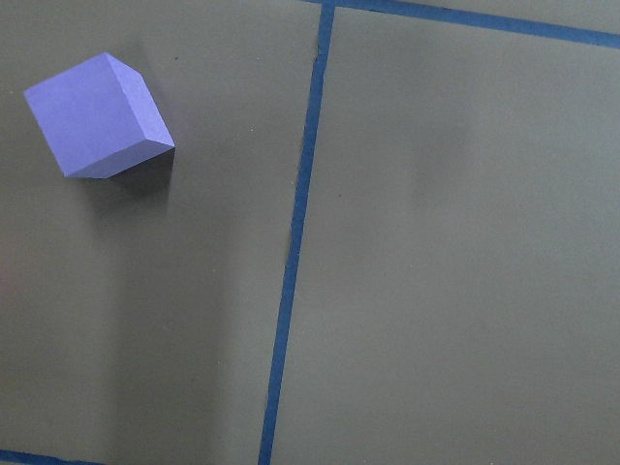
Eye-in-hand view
Estimate the camera's range to pixel <309, 261>. (in millimetres)
Answer:
~356 millimeters
I'd like the distance from the camera to pixel <131, 447>. (in millimetres)
Answer:
~368 millimeters
Say the depth of pixel <327, 35>. (in millimetres)
Answer:
~340 millimeters
What's the as-the-crow-flies distance from pixel <309, 261> to pixel <131, 447> in millimetres?
Answer:
~213 millimeters
Depth reading at pixel <34, 155> in millimetres?
Answer:
~347 millimeters
What's the range from the camera to pixel <225, 87> in millimetres?
Answer:
~343 millimeters
